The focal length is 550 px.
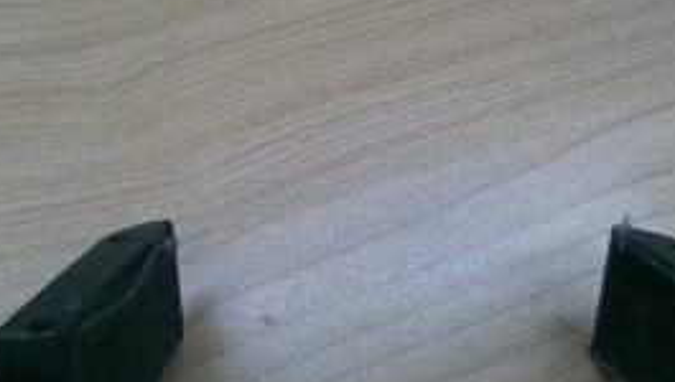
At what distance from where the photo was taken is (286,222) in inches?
4.61

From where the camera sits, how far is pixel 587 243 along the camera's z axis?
11.6 centimetres

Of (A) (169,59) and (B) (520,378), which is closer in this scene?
(B) (520,378)

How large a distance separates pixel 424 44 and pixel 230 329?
0.086 metres

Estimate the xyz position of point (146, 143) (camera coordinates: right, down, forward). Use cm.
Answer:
(-4.3, -1.1, 12.6)

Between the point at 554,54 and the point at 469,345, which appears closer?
the point at 469,345

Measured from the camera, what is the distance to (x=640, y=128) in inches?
5.17

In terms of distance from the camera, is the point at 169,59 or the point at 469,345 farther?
the point at 169,59

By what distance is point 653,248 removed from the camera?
0.079 m

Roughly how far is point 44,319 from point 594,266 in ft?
0.333

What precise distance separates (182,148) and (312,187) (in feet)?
0.102

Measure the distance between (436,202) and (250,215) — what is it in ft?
0.132

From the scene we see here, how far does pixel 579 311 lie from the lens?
0.109m

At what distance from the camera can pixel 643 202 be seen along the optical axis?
12.1 centimetres

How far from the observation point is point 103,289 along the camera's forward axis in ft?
0.219

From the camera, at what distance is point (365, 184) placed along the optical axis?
0.122 m

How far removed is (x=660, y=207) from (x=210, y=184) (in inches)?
3.90

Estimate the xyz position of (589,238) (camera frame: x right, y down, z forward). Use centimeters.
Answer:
(5.4, 1.0, 11.7)

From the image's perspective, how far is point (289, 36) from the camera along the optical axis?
0.471 ft

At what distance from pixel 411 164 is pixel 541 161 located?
30mm

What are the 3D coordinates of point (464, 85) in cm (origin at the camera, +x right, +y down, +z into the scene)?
(3.1, -2.6, 13.7)
